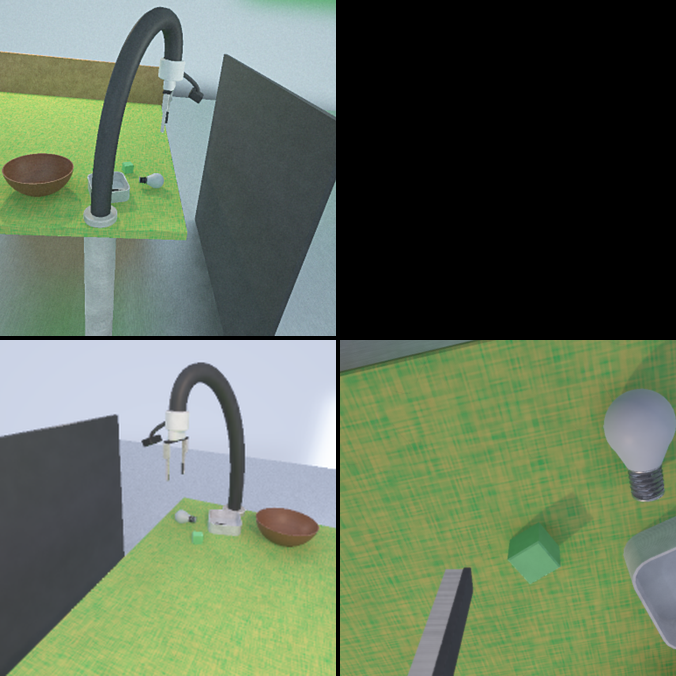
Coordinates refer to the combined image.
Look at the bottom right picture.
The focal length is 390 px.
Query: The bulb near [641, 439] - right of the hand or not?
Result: yep
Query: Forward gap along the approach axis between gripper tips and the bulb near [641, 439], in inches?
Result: 5.7 in
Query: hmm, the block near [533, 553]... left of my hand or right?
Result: left
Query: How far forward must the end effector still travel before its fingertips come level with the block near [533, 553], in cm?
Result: 16.4 cm
